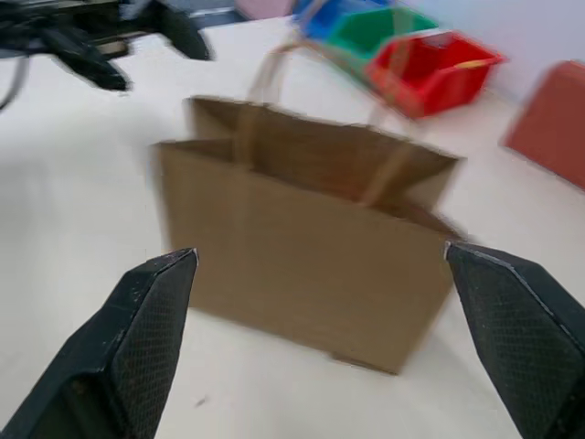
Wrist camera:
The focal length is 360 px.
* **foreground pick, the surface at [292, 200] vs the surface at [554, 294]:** surface at [554, 294]
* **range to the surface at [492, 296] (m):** 0.080
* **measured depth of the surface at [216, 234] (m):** 0.234
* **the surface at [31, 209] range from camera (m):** 0.351
